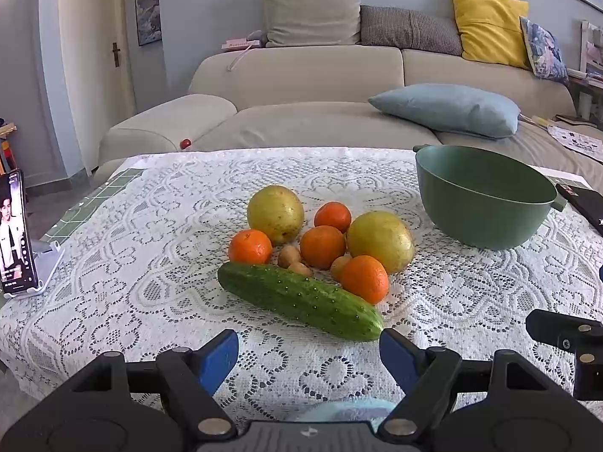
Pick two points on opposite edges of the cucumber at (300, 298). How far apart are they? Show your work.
Actual size ≈ 3.7 cm
Edge pixels: (293, 320), (308, 277)
Apparent size = √((308 − 293)² + (320 − 277)²) = 46 px
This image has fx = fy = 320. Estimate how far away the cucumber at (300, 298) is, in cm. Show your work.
Depth = focal length × actual size ÷ apparent size = 320 × 3.7 ÷ 46 = 25.7 cm
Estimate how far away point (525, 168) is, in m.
0.373
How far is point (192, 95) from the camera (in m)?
1.198
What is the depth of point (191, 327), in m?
0.272
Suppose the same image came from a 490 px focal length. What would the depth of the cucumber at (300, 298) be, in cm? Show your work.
Depth = focal length × actual size ÷ apparent size = 490 × 3.7 ÷ 46 = 39.4 cm
